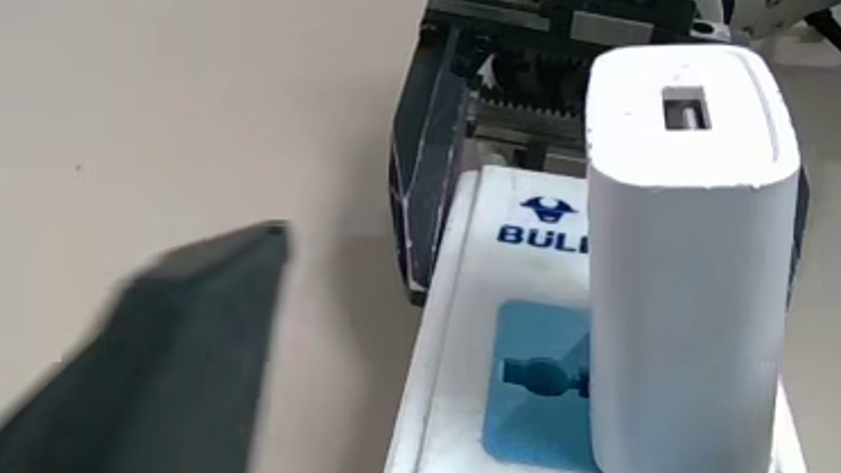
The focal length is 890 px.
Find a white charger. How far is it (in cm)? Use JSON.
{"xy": [690, 261], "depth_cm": 10.0}
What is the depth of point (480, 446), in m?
0.120
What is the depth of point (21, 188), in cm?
22.3
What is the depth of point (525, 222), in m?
0.165
